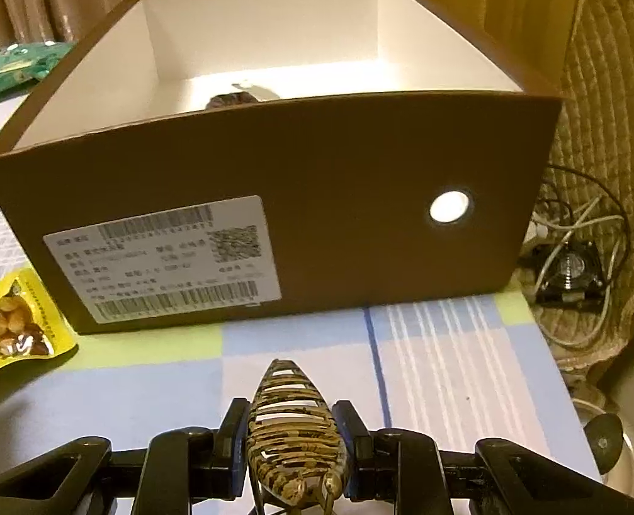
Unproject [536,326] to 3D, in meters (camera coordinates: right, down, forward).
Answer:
(0.118, 0.035, 0.231)

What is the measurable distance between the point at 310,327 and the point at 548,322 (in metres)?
0.523

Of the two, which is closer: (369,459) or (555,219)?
(369,459)

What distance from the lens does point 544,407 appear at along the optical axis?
195 mm

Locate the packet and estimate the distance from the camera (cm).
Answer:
[2,328], 21.7 cm

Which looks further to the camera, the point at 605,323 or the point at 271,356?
the point at 605,323

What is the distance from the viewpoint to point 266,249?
8.14 inches

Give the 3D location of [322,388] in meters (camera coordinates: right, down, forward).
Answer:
(0.003, 0.059, 0.210)

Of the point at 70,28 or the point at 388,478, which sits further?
the point at 70,28

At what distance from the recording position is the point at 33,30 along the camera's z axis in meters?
1.229

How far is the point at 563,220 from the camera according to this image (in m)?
0.710

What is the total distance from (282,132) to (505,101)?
0.087 meters

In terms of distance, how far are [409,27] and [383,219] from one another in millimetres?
238

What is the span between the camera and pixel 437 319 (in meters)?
0.237

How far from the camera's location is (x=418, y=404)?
20.1 centimetres

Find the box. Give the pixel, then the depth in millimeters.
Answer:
(355, 165), 182 millimeters

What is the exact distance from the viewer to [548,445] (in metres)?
0.180

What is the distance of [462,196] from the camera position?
0.198m

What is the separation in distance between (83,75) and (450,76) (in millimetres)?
238

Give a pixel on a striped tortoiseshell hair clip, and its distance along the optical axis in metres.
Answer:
(292, 429), 0.109 metres
